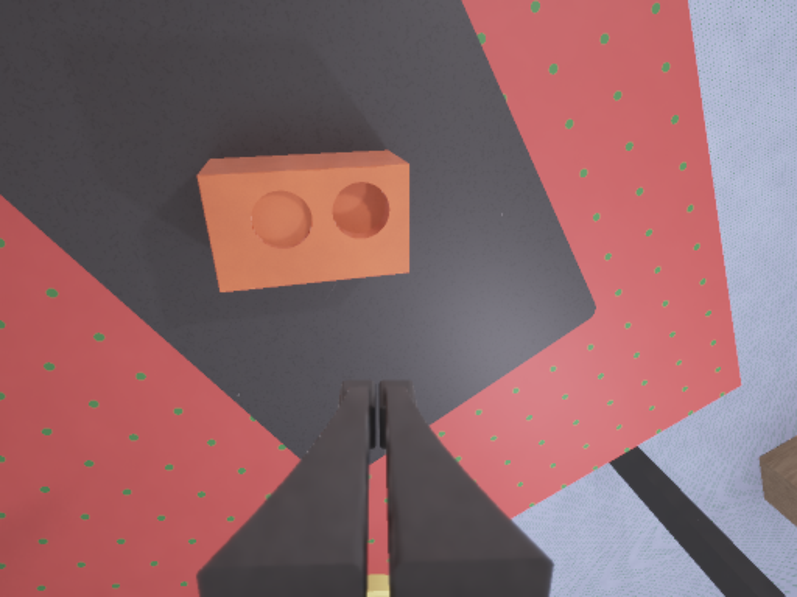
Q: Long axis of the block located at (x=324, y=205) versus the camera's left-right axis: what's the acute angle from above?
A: approximately 1 deg
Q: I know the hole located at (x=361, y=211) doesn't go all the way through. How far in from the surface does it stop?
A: approximately 1.2 centimeters
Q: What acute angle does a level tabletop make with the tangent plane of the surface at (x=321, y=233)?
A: approximately 0 deg
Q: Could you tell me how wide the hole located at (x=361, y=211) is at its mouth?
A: approximately 3.3 centimeters
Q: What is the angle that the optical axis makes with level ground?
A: approximately 61 deg
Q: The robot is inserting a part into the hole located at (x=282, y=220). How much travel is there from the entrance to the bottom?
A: approximately 0.4 centimeters
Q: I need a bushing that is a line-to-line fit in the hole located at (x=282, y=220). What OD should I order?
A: approximately 3.3 centimeters
